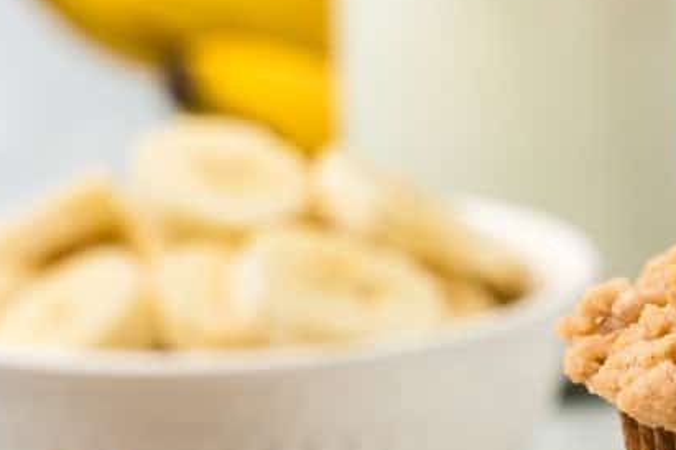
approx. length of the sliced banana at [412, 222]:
44 mm.
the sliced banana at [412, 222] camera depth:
685 mm.
